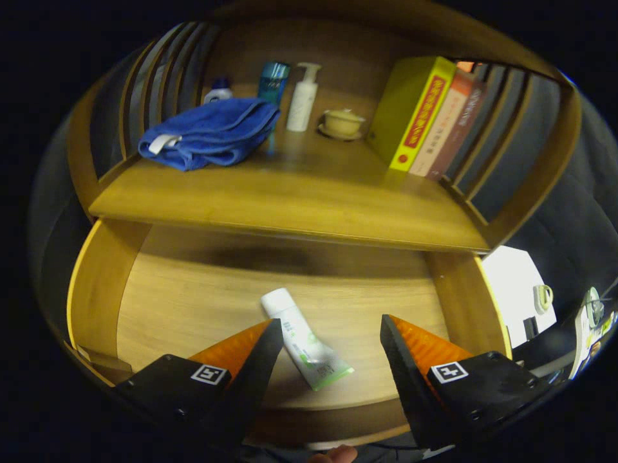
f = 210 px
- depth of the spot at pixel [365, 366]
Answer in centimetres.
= 19.4
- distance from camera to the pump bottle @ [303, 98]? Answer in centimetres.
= 33.8
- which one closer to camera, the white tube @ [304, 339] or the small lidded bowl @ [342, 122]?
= white tube
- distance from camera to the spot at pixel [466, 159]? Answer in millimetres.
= 265
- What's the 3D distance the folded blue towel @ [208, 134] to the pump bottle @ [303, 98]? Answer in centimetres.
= 23.2
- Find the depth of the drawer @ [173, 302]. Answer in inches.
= 8.7
